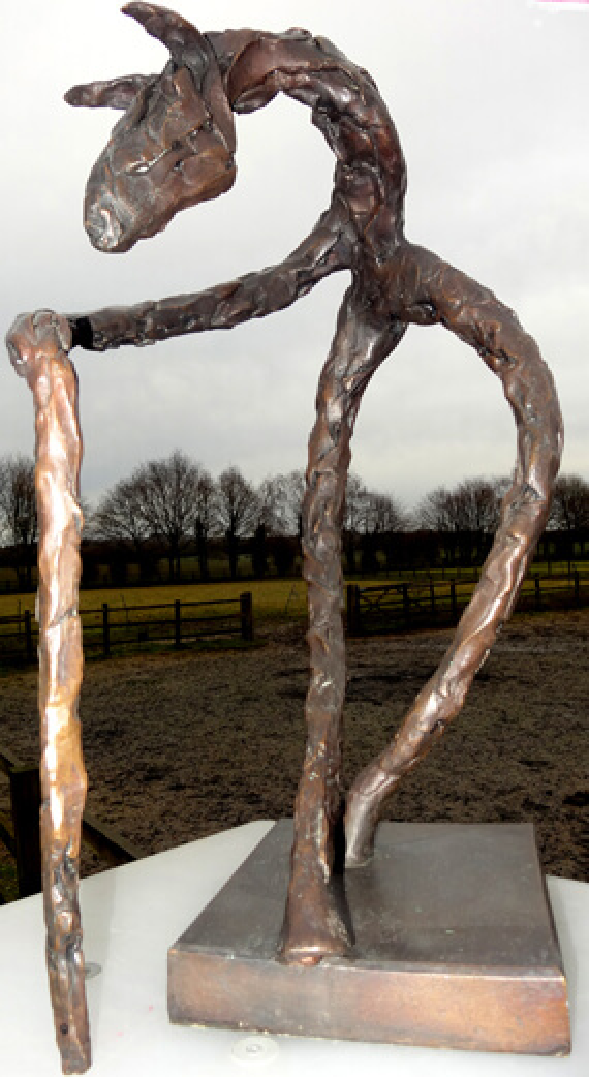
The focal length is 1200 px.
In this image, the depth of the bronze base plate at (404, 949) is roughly 24.4 inches.
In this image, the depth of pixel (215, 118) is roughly 22.9 inches.
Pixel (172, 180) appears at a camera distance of 22.7 inches.
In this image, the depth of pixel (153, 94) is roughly 22.6 inches.
